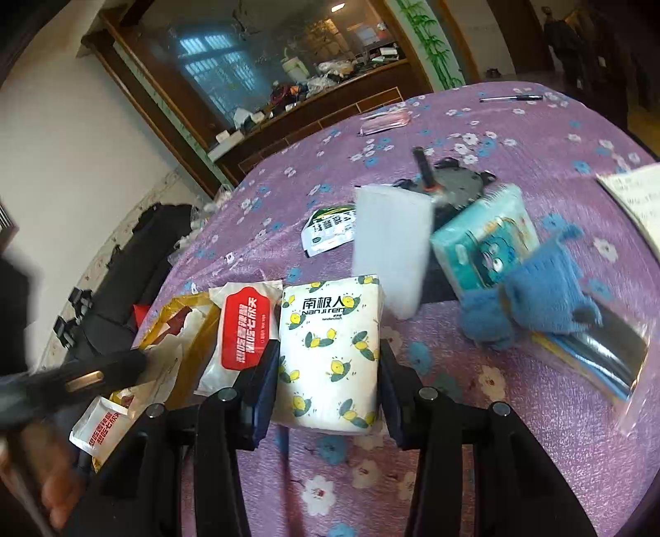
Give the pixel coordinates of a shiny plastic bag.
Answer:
[602,355]

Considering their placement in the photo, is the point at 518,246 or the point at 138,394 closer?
the point at 518,246

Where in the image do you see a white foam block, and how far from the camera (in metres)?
[390,243], 0.157 metres

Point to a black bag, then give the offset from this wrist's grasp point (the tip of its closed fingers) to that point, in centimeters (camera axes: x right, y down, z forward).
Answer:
(123, 281), offset (-101.5, -2.8, 84.1)

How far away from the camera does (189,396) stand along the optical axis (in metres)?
0.178

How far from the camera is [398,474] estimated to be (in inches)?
3.97

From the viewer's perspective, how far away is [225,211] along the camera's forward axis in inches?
21.79

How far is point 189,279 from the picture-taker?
0.416 meters

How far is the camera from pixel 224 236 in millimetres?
457

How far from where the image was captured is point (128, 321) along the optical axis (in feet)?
2.997

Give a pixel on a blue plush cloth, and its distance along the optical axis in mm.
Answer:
(540,293), 78 mm

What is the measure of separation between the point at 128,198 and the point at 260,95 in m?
1.014

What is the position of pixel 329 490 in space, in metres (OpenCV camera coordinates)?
(0.001, 0.122, 0.109)

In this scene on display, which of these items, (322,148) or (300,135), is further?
(300,135)

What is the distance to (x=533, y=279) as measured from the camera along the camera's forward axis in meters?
0.080

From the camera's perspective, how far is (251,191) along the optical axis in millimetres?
551

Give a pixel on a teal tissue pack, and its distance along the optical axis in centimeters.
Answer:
[482,239], 11.8 centimeters

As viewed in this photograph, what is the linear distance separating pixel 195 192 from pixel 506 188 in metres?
1.908

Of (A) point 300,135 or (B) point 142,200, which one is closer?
(A) point 300,135

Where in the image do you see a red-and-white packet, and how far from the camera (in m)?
(243, 330), 0.189 m

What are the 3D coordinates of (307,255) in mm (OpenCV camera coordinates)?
(-20, -24, 260)

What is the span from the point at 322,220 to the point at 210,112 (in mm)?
1550

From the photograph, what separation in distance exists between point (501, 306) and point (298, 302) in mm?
98
